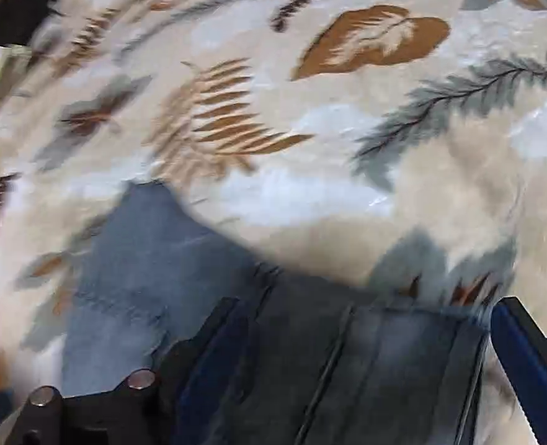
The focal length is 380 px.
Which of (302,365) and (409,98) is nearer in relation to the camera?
(302,365)

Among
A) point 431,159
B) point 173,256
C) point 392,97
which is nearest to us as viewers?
point 173,256

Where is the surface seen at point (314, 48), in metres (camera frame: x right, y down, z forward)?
(0.033, -0.165, 0.334)

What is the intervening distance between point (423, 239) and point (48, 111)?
1.571ft

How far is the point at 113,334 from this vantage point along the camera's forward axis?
0.181m

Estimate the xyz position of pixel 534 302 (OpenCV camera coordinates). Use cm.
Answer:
(12.9, 4.4, 15.7)

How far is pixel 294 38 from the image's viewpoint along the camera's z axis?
1.156 ft

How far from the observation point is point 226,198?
26.8 centimetres

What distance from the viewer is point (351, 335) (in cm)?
15.7

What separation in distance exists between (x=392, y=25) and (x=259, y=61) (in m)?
0.136

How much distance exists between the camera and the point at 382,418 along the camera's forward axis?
140 millimetres

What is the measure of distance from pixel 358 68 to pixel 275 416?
0.272 metres

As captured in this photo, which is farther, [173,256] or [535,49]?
[535,49]

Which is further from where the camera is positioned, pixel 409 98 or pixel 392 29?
pixel 392 29

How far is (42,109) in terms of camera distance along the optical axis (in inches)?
17.11

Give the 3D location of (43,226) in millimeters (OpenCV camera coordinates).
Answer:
(-221, 7, 315)

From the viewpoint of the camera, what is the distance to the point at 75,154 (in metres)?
0.353

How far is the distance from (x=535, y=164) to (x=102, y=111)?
1.339 feet

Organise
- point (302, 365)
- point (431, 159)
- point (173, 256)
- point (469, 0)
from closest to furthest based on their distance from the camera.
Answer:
point (302, 365)
point (173, 256)
point (431, 159)
point (469, 0)

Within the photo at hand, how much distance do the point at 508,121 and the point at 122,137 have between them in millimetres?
332

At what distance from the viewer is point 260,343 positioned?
165 mm

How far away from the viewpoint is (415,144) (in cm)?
24.2

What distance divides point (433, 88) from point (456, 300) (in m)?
0.171
